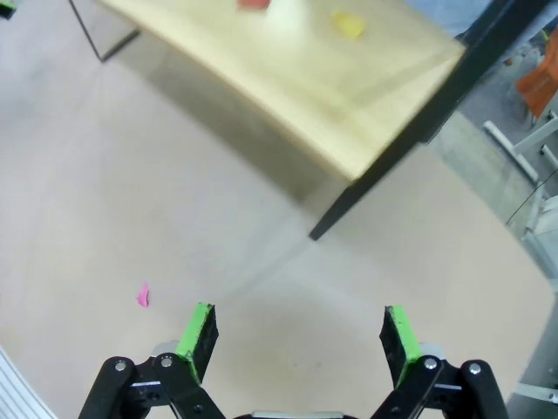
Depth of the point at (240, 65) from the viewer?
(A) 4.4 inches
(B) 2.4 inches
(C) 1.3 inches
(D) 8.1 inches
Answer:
D
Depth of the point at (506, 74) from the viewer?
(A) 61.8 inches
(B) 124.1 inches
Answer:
A
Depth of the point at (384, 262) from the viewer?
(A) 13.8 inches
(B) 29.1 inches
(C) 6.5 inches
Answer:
A
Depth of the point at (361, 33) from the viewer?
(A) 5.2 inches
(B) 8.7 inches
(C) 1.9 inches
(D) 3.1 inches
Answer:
B
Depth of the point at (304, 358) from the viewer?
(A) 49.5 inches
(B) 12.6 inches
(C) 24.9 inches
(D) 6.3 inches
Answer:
B
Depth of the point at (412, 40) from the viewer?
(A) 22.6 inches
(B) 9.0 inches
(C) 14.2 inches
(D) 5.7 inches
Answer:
B
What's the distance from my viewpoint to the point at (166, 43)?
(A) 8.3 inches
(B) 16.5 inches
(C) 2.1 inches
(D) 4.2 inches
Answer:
A
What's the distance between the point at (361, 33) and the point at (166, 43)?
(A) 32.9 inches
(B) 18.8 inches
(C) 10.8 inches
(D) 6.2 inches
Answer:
D
